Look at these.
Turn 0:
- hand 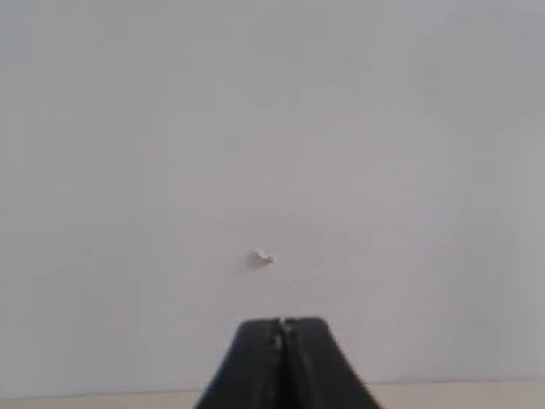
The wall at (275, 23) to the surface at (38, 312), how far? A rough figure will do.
Roughly 32 centimeters in a straight line.
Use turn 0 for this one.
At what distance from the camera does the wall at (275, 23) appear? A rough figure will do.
Estimated at 62 centimeters.
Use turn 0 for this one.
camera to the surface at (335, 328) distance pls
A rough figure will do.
About 70 centimeters.
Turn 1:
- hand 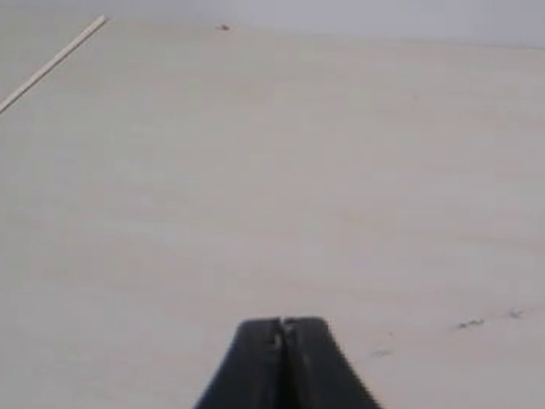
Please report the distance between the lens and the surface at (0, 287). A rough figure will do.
The surface at (0, 287) sits about 42 centimeters away.
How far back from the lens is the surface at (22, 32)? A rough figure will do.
That's 71 centimeters.
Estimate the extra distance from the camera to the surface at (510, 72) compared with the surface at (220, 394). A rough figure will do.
53 centimeters.
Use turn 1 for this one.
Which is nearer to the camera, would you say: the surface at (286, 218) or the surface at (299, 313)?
Going with the surface at (299, 313).
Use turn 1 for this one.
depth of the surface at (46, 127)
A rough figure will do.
About 56 centimeters from the camera.
